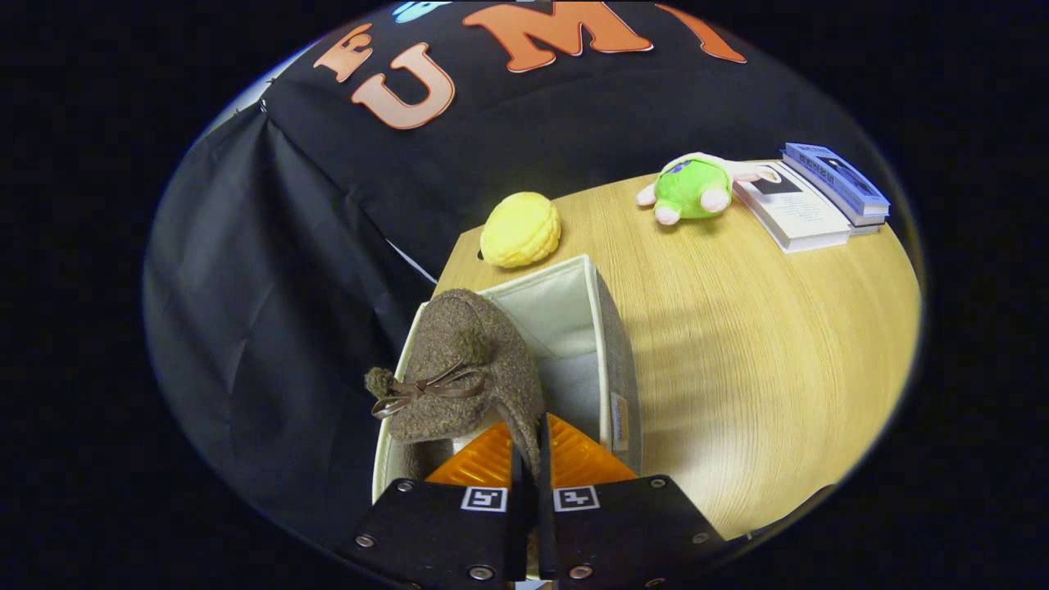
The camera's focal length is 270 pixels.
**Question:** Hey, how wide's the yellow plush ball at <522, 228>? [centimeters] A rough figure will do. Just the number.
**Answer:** 14

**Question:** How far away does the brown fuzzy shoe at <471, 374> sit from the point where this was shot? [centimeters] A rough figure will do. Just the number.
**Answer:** 14

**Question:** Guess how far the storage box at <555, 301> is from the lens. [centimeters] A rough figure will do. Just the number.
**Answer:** 24

